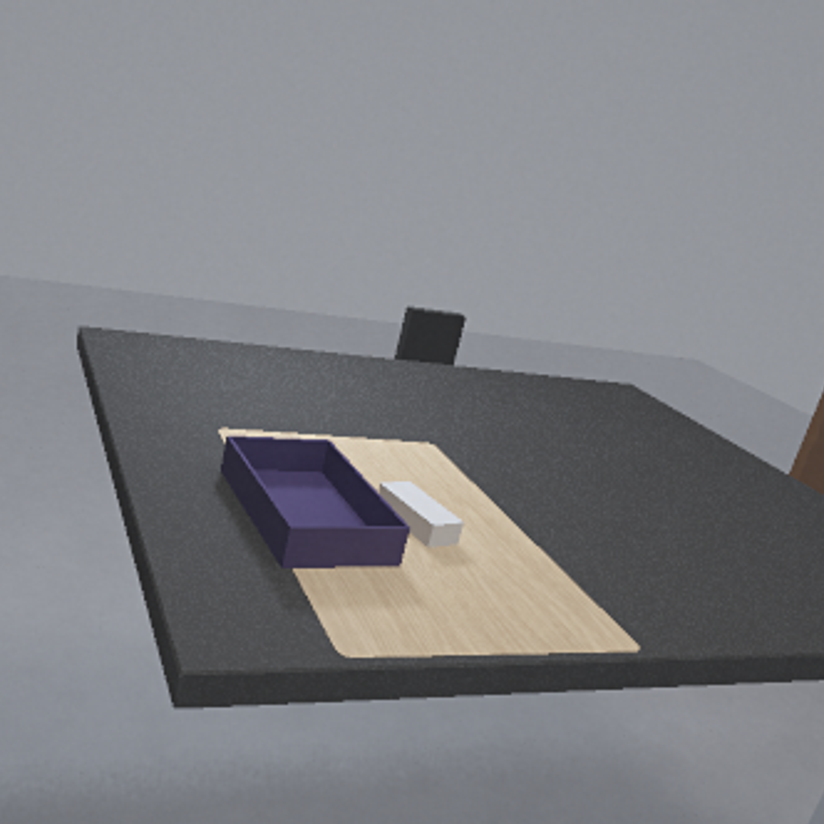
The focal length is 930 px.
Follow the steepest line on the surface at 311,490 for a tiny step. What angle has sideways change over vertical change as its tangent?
around 90°
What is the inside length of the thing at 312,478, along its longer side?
around 17.8 cm
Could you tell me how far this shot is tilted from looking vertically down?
around 73°
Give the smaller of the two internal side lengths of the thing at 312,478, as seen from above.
around 10.2 cm
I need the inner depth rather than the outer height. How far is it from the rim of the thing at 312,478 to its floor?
around 3.4 cm
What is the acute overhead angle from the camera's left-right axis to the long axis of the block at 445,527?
around 54°
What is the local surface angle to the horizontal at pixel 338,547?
around 90°
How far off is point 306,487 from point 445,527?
around 14.4 cm
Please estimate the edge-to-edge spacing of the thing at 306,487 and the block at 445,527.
around 2.9 cm
